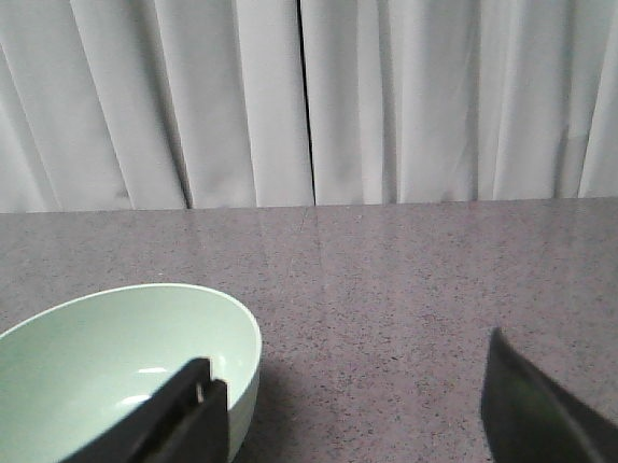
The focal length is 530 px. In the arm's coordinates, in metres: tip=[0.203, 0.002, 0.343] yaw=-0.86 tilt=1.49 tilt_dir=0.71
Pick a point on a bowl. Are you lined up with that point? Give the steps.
Bowl: pixel (97, 355)
Going straight down, the gripper lands: below the picture
Offset right in the picture ≈ -0.214 m
Offset up in the picture ≈ 0.257 m
Picture right, in the arm's axes = (cos(yaw), sin(yaw)) = (cos(-0.86), sin(-0.86)) = (0.652, -0.758)
Picture up, in the arm's axes = (-sin(yaw), cos(yaw)) = (0.758, 0.652)
Move = offset right * picture right + offset up * picture up = -0.214 * (0.652, -0.758) + 0.257 * (0.758, 0.652) = (0.055, 0.330) m
Goal = tip + move = (0.203, 0.002) + (0.055, 0.330) = (0.258, 0.332) m
Length of the move = sqrt(0.055^2 + 0.330^2) = 0.335 m
Lined up (within 0.02 m)? 0.335 >= 0.02, so no
